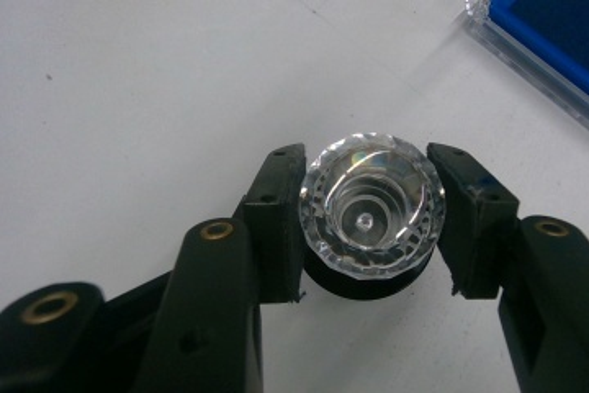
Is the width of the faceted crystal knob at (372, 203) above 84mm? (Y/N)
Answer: N.
